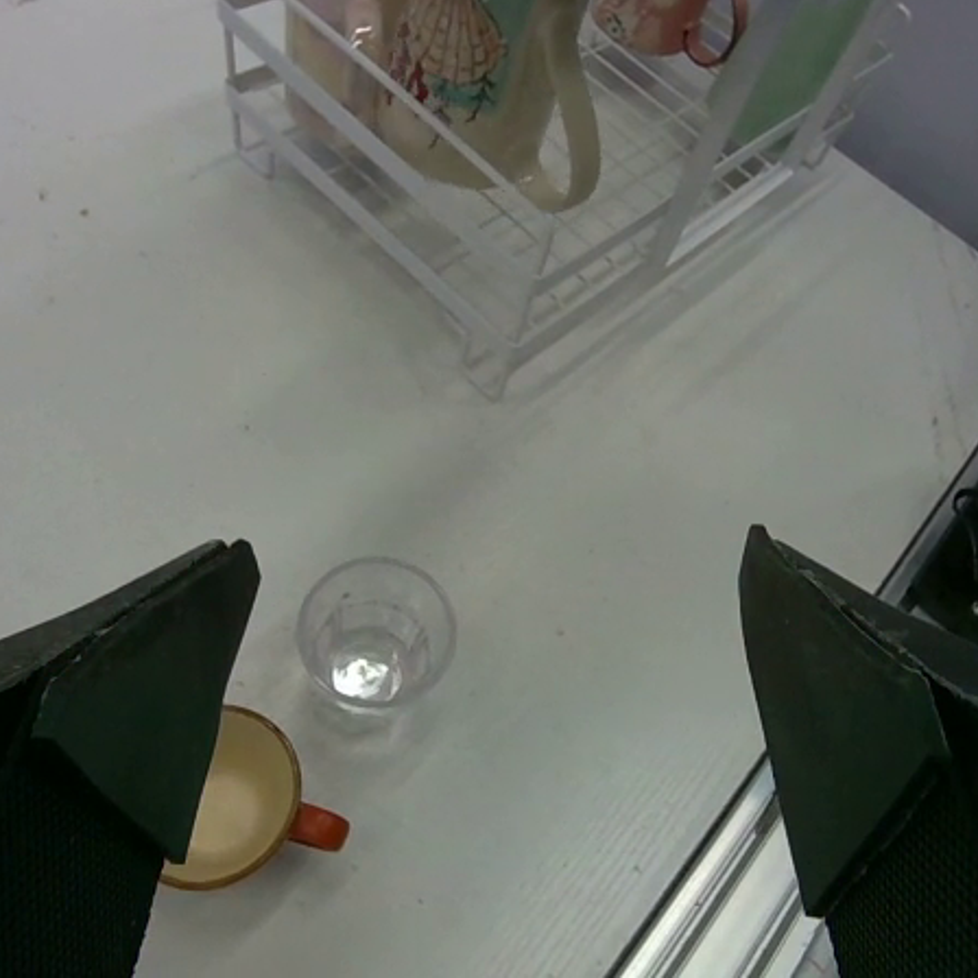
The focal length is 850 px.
[INFO] side offset from the gripper to the cup at [483, 55]: left 12 millimeters
[INFO] gripper tip distance to the rack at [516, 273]: 300 millimeters
[INFO] the cup at [483, 55] camera range: 383 millimeters
